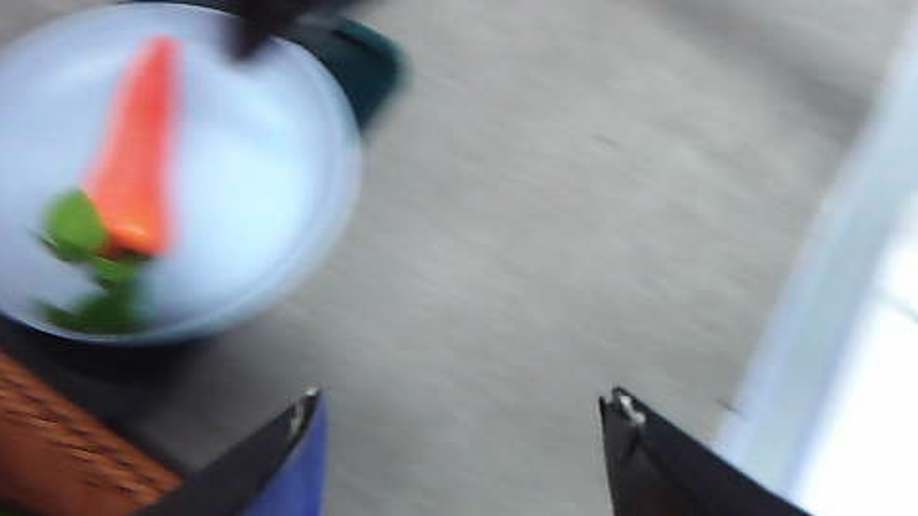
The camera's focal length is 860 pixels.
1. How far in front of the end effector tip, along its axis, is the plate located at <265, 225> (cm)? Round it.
31 cm
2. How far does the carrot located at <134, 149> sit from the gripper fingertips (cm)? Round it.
34 cm
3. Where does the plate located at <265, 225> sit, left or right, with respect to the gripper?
Left
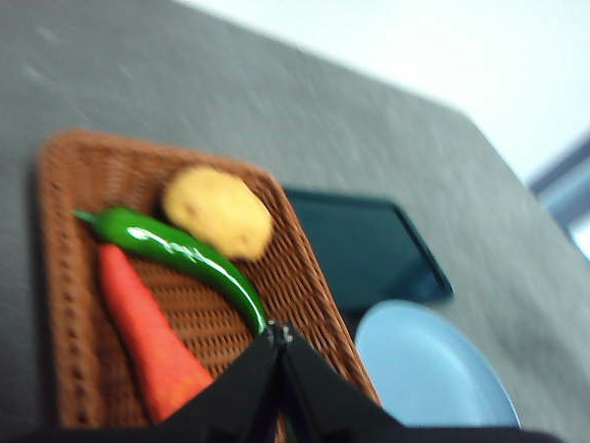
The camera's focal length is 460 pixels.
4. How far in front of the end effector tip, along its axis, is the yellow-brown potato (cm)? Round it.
21 cm
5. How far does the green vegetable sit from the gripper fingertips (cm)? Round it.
22 cm
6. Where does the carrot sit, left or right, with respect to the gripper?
Left
